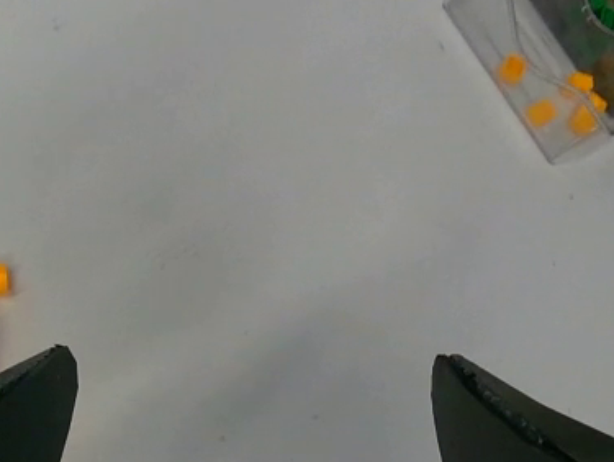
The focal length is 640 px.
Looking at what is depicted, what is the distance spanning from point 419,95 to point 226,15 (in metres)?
0.15

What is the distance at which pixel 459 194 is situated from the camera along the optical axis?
471 mm

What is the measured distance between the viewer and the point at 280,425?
38.2 cm

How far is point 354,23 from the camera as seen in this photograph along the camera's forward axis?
486 mm

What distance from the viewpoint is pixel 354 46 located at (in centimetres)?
48.0

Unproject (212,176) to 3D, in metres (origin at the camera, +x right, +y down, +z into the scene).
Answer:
(-0.062, -0.035, 0.416)

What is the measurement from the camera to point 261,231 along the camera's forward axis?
0.42 meters

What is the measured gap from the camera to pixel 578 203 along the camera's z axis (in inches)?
19.75

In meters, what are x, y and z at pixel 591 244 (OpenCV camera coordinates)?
(0.215, 0.011, 0.494)

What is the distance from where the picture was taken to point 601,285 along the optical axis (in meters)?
0.49

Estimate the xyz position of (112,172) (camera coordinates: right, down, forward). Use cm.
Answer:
(-12.1, -3.6, 39.7)

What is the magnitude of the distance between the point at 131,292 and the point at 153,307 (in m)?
0.01

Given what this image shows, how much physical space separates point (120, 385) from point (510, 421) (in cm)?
30.1

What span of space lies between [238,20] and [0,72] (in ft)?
0.53

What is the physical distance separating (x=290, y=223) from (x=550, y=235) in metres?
0.20

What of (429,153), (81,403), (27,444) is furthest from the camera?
(429,153)

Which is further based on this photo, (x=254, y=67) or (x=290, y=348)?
(x=254, y=67)

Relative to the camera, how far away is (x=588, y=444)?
0.296 ft

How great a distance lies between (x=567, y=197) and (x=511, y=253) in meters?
0.07

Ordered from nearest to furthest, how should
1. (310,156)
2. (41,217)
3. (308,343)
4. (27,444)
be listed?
(27,444), (41,217), (308,343), (310,156)

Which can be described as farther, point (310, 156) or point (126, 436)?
point (310, 156)

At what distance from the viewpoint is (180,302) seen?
0.39 m

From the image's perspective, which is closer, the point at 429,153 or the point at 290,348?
the point at 290,348
